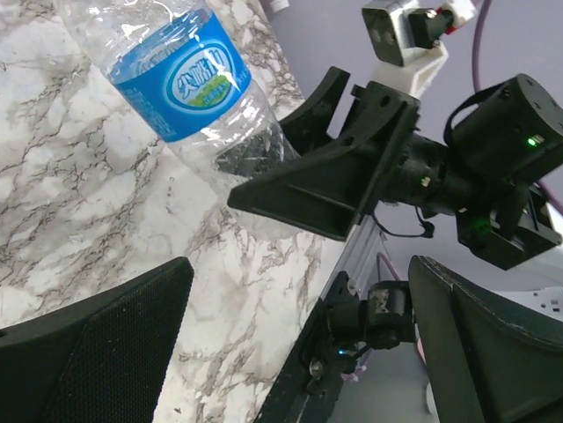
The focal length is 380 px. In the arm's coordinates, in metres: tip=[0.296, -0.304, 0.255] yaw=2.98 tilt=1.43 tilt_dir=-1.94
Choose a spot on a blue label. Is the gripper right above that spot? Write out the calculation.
Blue label: at (180, 77)
Going straight down, the gripper lands at: (26, 324)
Error right in the picture ≈ -0.039 m, ignoring height (the point only appears right of the landing spot because of the viewpoint)
Error up in the picture ≈ 0.091 m
Picture right, in the arm's axes = (cos(yaw), sin(yaw)) = (cos(2.98), sin(2.98)) = (-0.987, 0.161)
Picture up, in the arm's axes = (-sin(yaw), cos(yaw)) = (-0.161, -0.987)
Move = error right × picture right + error up × picture up = -0.039 × (-0.987, 0.161) + 0.091 × (-0.161, -0.987) = (0.024, -0.096) m
Goal = tip + move = (0.296, -0.304) + (0.024, -0.096) = (0.320, -0.400) m
Distance to move = √(0.024² + (-0.096)²) = 0.099 m
Lined up (within 0.02 m)? 0.099 ≥ 0.02, so no
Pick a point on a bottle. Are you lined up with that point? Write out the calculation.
Bottle: at (157, 44)
Going straight down, the gripper lands at: (26, 324)
Error right in the picture ≈ -0.054 m, ignoring height (the point only appears right of the landing spot because of the viewpoint)
Error up in the picture ≈ 0.099 m
Picture right, in the arm's axes = (cos(yaw), sin(yaw)) = (cos(2.98), sin(2.98)) = (-0.987, 0.161)
Picture up, in the arm's axes = (-sin(yaw), cos(yaw)) = (-0.161, -0.987)
Move = error right × picture right + error up × picture up = -0.054 × (-0.987, 0.161) + 0.099 × (-0.161, -0.987) = (0.037, -0.106) m
Goal = tip + move = (0.296, -0.304) + (0.037, -0.106) = (0.333, -0.410) m
Distance to move = √(0.037² + (-0.106)²) = 0.112 m
Lined up (within 0.02 m)? 0.112 ≥ 0.02, so no
